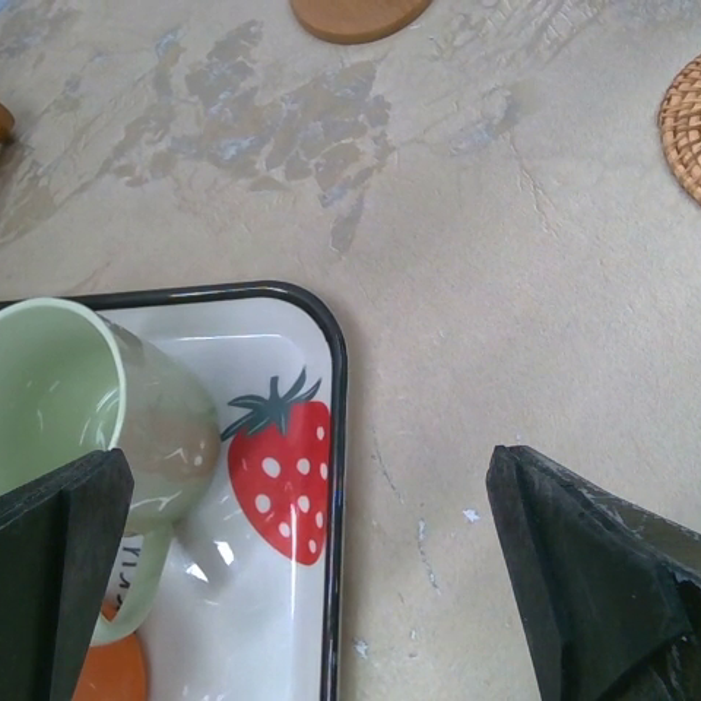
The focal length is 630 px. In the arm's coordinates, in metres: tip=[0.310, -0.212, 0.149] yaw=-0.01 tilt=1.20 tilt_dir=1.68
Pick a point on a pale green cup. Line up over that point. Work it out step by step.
Pale green cup: pixel (57, 387)
Where the gripper would land: (410, 519)
Gap right in the image ≈ -0.147 m
Gap up in the image ≈ 0.056 m
Image right, in the arm's axes = (cos(yaw), sin(yaw)) = (cos(-0.01), sin(-0.01)) = (1.000, -0.010)
Image up, in the arm's axes = (-sin(yaw), cos(yaw)) = (0.010, 1.000)
Move = gap right × image right + gap up × image up = -0.147 × (1.000, -0.010) + 0.056 × (0.010, 1.000) = (-0.146, 0.057) m
New position = tip + move = (0.310, -0.212) + (-0.146, 0.057) = (0.164, -0.155) m
Length of the move = √((-0.146)² + 0.057²) = 0.157 m
Lined up to begin with (within 0.02 m)? 0.157 ≥ 0.02, so no
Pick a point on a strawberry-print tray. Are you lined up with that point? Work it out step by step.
Strawberry-print tray: pixel (241, 624)
Where the gripper would land: (410, 519)
Gap right in the image ≈ -0.075 m
Gap up in the image ≈ -0.042 m
Image right, in the arm's axes = (cos(yaw), sin(yaw)) = (cos(-0.01), sin(-0.01)) = (1.000, -0.010)
Image up, in the arm's axes = (-sin(yaw), cos(yaw)) = (0.010, 1.000)
Move = gap right × image right + gap up × image up = -0.075 × (1.000, -0.010) + (-0.042) × (0.010, 1.000) = (-0.075, -0.041) m
New position = tip + move = (0.310, -0.212) + (-0.075, -0.041) = (0.235, -0.253) m
Length of the move = √((-0.075)² + (-0.041)²) = 0.085 m
Lined up (within 0.02 m)? 0.085 ≥ 0.02, so no
